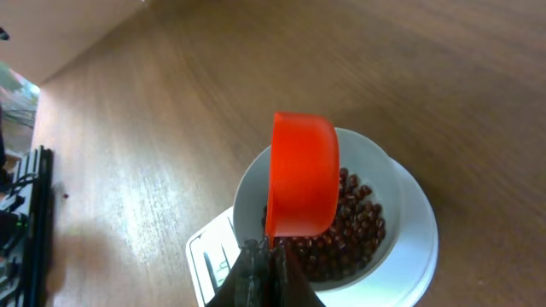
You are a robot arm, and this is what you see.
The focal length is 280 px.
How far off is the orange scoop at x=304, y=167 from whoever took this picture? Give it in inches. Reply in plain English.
The estimated depth of the orange scoop at x=304, y=167 from the camera is 3.9 inches.
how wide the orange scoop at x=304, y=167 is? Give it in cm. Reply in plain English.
The width of the orange scoop at x=304, y=167 is 2.5 centimeters.
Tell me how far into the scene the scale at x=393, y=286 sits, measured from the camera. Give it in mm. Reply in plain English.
The scale at x=393, y=286 lies at roughly 187 millimeters from the camera.
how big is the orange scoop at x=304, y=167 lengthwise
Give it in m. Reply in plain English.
The estimated length of the orange scoop at x=304, y=167 is 0.048 meters.
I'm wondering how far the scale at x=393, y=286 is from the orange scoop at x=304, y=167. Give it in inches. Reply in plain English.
Taking depth into account, the orange scoop at x=304, y=167 and the scale at x=393, y=286 are 5.6 inches apart.
